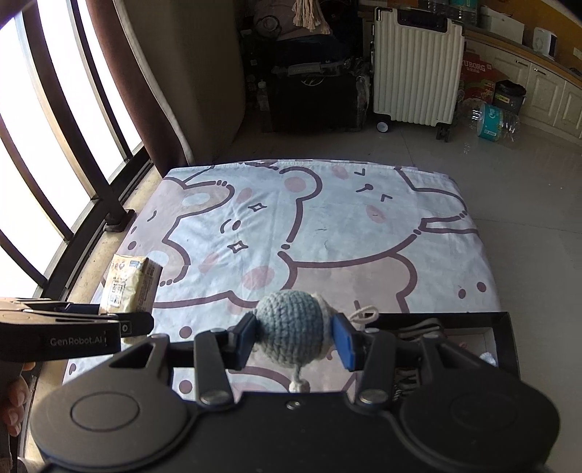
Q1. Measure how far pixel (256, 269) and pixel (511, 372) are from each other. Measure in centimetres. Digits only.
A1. 39.8

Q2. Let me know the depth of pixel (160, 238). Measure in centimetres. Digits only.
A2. 50.1

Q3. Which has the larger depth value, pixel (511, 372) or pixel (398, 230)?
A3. pixel (398, 230)

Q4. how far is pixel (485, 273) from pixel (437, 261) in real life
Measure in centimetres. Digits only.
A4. 9.6

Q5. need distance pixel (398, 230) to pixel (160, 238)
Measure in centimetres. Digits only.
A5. 45.7

